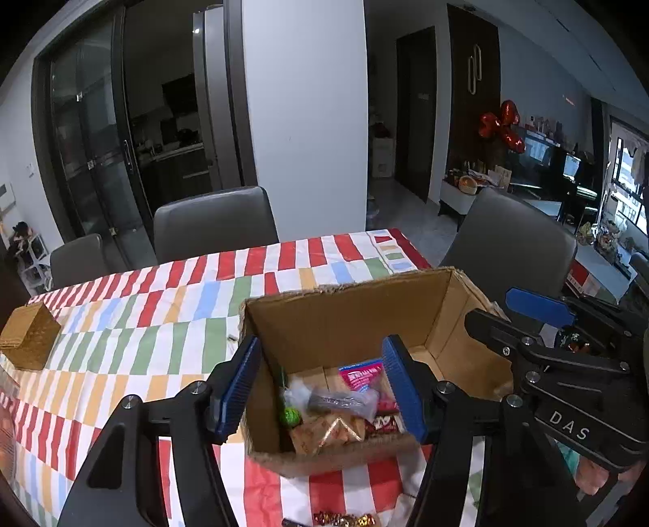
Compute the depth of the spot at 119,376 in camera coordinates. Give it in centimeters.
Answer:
approx. 29.9 centimeters
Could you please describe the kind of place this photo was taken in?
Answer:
It looks like the inside of a home, with a dining area and glass-panelled doors.
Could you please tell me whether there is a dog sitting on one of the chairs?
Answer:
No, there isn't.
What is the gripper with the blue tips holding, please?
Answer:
It doesn't appear to be holding anything.
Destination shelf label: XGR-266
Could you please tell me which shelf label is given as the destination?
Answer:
The destination shelf label is XGR-266.
